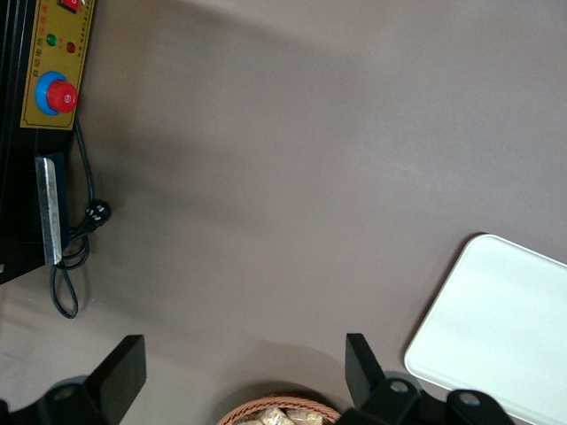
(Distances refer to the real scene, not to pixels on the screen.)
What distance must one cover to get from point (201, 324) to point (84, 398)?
1.607 ft

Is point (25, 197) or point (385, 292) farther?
point (385, 292)

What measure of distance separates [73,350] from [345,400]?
0.47 meters

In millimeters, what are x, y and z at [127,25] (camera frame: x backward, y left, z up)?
(-472, 220, 265)

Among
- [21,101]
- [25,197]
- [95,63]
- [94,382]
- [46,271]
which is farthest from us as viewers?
[46,271]

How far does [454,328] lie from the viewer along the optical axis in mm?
532

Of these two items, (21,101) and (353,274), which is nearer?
(21,101)

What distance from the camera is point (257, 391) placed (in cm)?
57.4

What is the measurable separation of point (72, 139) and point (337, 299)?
46.5 cm

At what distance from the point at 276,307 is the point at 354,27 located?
420 millimetres

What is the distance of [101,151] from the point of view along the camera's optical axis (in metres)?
0.51

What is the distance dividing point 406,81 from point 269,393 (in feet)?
1.73

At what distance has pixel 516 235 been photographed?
19.72 inches

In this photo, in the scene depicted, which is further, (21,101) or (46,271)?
(46,271)

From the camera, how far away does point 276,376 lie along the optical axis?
0.57m

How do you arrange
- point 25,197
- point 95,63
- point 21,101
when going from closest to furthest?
1. point 21,101
2. point 25,197
3. point 95,63

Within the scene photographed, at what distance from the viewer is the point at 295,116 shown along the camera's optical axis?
48.5 centimetres

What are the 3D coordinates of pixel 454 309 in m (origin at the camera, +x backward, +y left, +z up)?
(-0.525, -0.259, -0.142)

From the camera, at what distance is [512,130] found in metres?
0.47

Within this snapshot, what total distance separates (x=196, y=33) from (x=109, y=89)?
14.8 cm

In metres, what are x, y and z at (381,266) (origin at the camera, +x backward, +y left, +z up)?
(-0.521, -0.145, -0.074)

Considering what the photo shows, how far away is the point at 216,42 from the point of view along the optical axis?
1.553 feet

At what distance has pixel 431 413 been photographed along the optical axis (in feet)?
0.31
